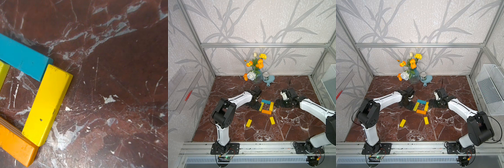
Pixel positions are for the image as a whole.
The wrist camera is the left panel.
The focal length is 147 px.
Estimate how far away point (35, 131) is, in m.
0.182
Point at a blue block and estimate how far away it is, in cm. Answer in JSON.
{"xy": [20, 57], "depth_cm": 18.6}
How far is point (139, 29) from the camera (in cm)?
15.1
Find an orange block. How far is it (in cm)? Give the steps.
Location: (10, 140)
Opposite edges: (2, 148), (17, 129)
Apparent size = √((17 − 2)² + (148 − 129)²) = 24 px
Actual size ≈ 3.2 cm
Depth = focal length × actual size ÷ apparent size = 147 × 3.2 ÷ 24 = 19.6 cm
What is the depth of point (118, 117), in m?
0.161
